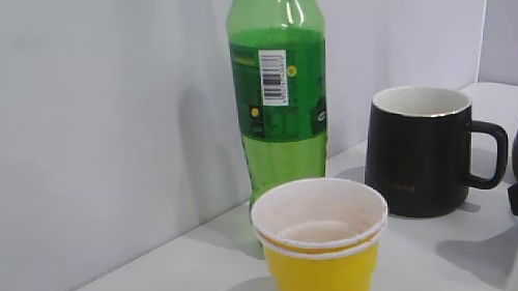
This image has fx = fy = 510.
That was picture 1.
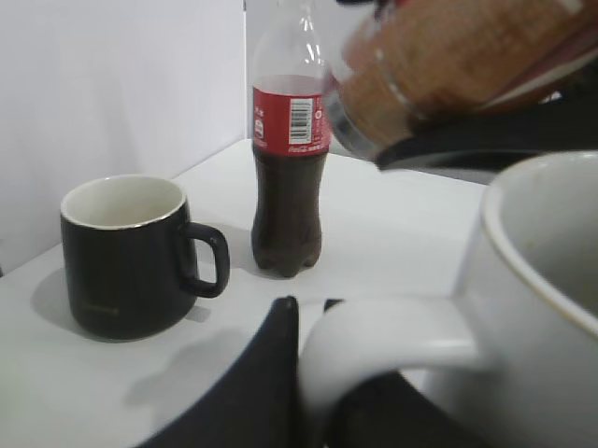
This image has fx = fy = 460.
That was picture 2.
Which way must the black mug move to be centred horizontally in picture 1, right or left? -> Left.
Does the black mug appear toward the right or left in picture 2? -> Left.
